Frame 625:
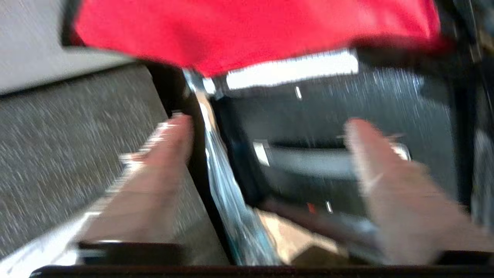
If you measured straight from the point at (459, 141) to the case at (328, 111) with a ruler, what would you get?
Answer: ~11.2 cm.
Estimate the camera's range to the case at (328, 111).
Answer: ~26.4 cm.
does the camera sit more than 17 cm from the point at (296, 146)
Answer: Yep.
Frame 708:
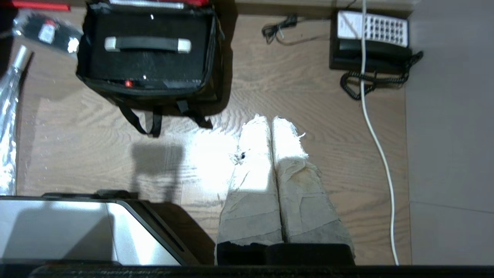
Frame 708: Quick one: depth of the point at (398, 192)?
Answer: ~67.9 cm.
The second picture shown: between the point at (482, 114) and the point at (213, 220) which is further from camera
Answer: The point at (213, 220).
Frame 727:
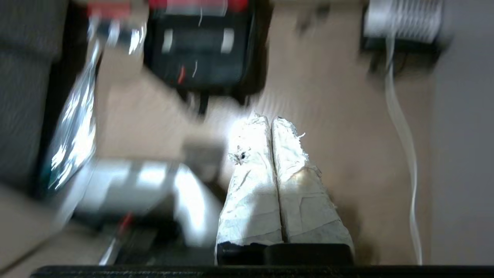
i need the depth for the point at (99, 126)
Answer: ~87.4 cm.
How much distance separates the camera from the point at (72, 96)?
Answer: ~85.3 cm.
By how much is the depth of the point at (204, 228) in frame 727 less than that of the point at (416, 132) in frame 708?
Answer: 11.2 cm.
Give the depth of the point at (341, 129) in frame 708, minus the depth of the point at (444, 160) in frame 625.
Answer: 50.7 cm.
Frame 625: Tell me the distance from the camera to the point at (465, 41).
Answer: ~16.2 cm.
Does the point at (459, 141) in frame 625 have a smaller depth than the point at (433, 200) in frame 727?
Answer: Yep.
